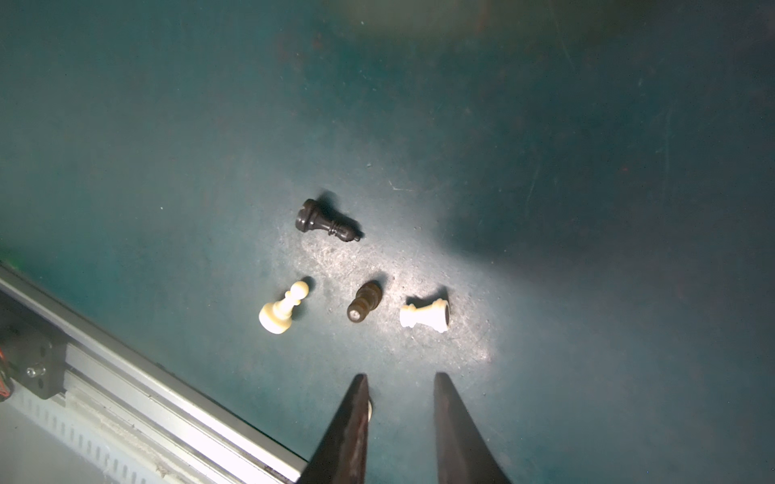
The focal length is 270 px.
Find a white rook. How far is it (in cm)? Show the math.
Pixel: (426, 315)
Opposite edges: (399, 316), (448, 315)
Size in the image = sqrt((448 - 399)^2 + (316 - 315)^2) = 49 px
Actual size ≈ 2.9 cm
Distance = focal length * actual size / size in the image = 270 * 2.9 / 49 = 16.0 cm
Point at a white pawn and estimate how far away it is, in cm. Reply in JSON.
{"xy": [283, 311], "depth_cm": 18.0}
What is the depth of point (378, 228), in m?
0.171
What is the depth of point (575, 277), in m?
0.151
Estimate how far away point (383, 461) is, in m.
0.199
